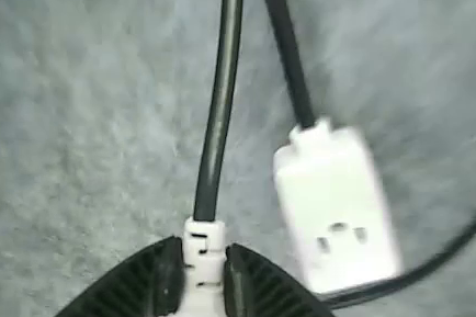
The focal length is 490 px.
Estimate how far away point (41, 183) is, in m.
0.168
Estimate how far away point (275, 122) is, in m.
0.155
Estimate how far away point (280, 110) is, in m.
0.153
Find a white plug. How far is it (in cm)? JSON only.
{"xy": [328, 180], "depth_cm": 14.0}
